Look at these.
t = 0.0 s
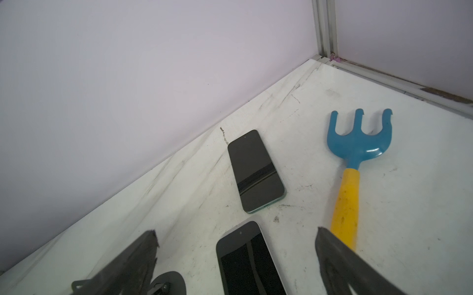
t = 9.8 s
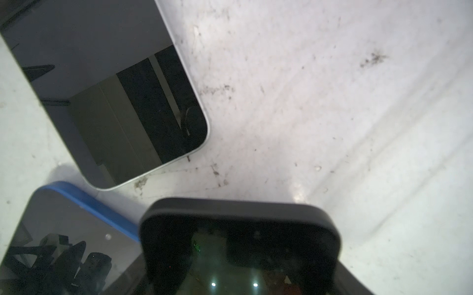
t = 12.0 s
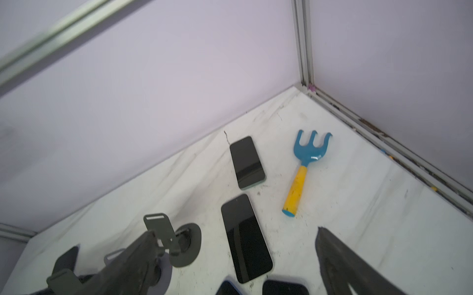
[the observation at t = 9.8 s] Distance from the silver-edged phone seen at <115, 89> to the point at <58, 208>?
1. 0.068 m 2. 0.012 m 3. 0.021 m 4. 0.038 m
1.
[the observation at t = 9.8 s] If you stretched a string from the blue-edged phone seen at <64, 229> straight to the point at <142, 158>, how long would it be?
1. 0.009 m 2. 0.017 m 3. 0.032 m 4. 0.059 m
4.
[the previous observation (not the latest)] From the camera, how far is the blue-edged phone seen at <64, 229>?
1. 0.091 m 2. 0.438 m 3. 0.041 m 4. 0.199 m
1.
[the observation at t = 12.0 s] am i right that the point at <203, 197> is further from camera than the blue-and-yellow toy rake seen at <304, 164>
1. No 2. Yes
2.
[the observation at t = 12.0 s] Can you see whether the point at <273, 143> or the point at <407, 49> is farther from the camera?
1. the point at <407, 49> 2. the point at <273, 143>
2.
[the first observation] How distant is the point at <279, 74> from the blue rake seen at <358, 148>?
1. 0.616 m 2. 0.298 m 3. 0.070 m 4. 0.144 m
2.
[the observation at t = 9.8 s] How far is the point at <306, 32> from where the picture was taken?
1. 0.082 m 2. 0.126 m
1.
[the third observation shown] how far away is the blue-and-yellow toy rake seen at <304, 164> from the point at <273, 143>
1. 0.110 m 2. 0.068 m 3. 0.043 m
1.
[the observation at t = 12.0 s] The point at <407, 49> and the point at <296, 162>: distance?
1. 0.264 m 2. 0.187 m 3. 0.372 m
1.
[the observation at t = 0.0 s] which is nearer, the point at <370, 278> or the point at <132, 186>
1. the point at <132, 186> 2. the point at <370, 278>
2.
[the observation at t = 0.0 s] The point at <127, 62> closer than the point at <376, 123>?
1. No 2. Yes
1.
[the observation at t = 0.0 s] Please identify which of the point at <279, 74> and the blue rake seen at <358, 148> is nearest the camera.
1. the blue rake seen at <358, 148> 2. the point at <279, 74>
1.
